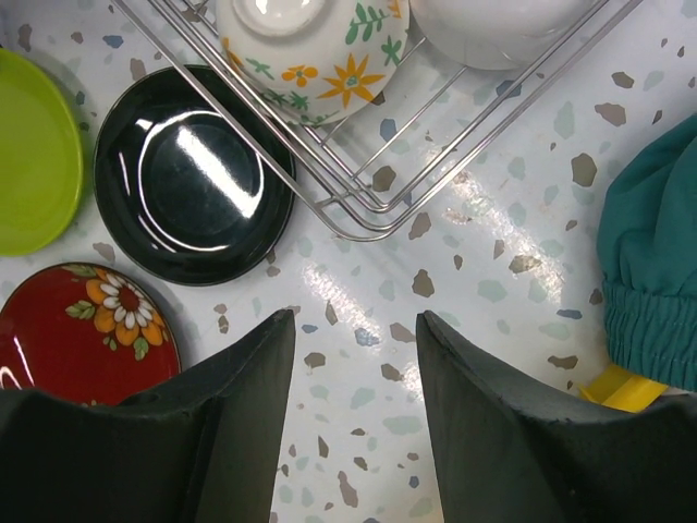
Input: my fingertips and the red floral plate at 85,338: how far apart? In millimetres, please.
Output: About 286 millimetres
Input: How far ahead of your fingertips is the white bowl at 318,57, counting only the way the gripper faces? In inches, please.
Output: About 5.7 inches
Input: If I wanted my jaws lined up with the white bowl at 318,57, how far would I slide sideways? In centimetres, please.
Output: 1.9 centimetres to the left
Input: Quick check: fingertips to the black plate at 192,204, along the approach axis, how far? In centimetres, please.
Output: About 15.4 centimetres
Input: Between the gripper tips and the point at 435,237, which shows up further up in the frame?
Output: The point at 435,237
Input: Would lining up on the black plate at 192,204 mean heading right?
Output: No
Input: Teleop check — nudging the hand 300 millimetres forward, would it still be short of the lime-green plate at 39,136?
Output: No
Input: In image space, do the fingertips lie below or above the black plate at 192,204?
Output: Below
